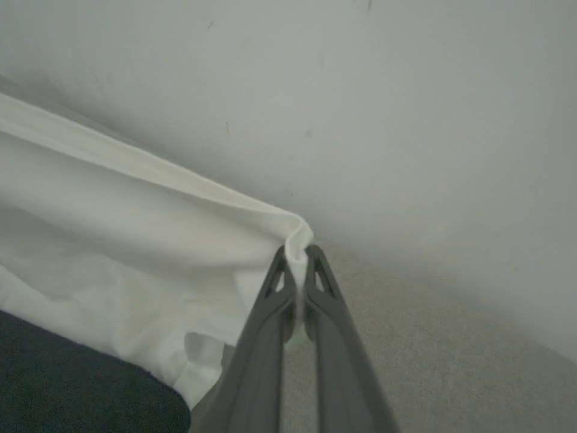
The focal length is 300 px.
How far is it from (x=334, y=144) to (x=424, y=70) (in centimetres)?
12.8

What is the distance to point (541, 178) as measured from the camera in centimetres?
29.2

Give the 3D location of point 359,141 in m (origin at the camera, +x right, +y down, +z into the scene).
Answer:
(0.086, -0.091, 0.353)

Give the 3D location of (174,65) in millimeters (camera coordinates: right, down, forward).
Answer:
(-153, -202, 396)

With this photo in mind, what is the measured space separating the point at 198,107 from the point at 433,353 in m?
0.41

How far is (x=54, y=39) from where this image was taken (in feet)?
1.50

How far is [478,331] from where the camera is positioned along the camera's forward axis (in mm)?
284

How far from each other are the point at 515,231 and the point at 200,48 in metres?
0.44

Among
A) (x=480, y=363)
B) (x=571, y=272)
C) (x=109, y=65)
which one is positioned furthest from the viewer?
(x=109, y=65)

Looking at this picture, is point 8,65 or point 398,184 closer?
point 398,184

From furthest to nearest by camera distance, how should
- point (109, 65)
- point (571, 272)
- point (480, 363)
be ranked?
point (109, 65)
point (571, 272)
point (480, 363)

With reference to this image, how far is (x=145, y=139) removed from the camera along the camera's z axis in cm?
51.3

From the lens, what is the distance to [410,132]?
0.32 metres

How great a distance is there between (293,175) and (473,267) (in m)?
0.28

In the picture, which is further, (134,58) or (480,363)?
(134,58)

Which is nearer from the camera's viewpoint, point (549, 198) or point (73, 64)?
point (549, 198)

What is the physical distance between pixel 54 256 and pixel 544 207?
47.3cm

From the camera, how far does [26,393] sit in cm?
17.4

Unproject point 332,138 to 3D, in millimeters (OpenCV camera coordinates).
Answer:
(55, -98, 365)

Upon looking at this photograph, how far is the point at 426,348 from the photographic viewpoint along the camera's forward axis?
255 millimetres

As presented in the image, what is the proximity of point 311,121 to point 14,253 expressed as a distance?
313 mm

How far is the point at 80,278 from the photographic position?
0.745 ft

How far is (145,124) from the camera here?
19.23 inches
